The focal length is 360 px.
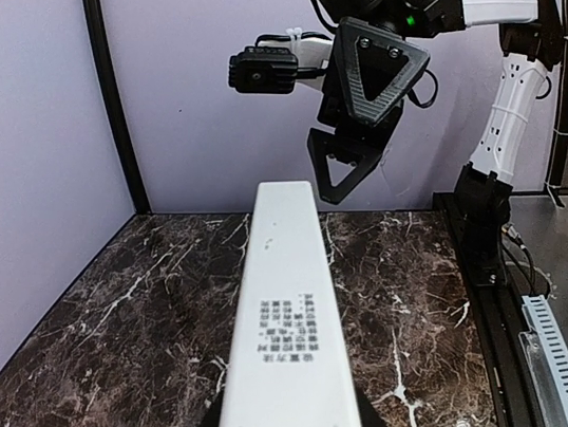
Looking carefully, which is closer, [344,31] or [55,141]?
[344,31]

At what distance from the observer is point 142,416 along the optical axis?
37.3 cm

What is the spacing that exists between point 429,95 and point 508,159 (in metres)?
0.265

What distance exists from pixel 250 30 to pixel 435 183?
51.2 cm

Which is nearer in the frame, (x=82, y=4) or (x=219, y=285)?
(x=219, y=285)

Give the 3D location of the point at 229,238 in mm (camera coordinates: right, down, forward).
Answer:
(-107, 49, 706)

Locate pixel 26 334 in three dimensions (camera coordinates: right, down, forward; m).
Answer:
(-0.462, 0.218, 0.513)

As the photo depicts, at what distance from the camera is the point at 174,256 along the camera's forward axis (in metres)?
0.675

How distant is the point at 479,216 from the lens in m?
0.493

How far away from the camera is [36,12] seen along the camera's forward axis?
519 millimetres

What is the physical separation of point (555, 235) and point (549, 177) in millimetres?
180

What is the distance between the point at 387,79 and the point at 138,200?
2.654 feet

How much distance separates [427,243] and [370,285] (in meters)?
0.153

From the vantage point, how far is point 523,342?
0.386 metres

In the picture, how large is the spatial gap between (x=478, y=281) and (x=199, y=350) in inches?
16.69

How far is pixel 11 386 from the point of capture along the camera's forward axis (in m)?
0.403

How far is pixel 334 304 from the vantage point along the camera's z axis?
0.099 m

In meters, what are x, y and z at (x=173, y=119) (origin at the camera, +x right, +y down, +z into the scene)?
(-0.254, -0.215, 0.790)

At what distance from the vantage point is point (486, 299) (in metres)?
0.467

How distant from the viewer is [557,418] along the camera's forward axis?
28.2 centimetres

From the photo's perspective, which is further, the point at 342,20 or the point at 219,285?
the point at 219,285

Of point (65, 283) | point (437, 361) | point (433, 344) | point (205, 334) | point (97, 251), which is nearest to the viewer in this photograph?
point (437, 361)

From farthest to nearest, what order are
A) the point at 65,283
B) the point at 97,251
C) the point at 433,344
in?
the point at 97,251 → the point at 65,283 → the point at 433,344
